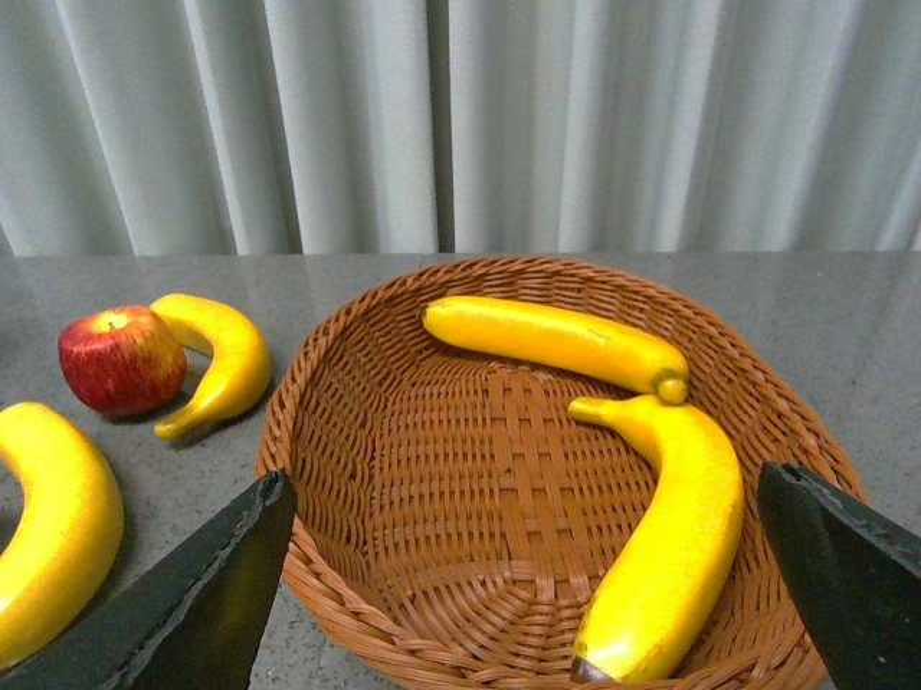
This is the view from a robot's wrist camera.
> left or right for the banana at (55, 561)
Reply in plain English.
The lateral correction needed for the banana at (55, 561) is to the left.
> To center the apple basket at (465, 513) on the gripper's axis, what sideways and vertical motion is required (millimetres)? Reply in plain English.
The sideways and vertical offset from the gripper's axis to the apple basket at (465, 513) is 6 millimetres to the left and 145 millimetres down.
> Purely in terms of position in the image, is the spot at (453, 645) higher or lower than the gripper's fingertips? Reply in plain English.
In the image, the spot at (453, 645) appears lower than the gripper's fingertips.
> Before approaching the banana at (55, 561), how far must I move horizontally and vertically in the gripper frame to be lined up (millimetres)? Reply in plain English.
To line the gripper up with the banana at (55, 561) in its own frame, it should move 177 millimetres to the left and 124 millimetres down.
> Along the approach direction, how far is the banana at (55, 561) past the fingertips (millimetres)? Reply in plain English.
The fingertips would come level with the banana at (55, 561) after a forward move of 84 millimetres.
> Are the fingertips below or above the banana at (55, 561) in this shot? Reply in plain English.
In the shot, the fingertips are above the banana at (55, 561).
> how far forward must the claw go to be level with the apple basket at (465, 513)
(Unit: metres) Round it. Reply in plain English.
Only counting the approach direction, the apple basket at (465, 513) is forward of the fingertip plane by 0.13 metres.
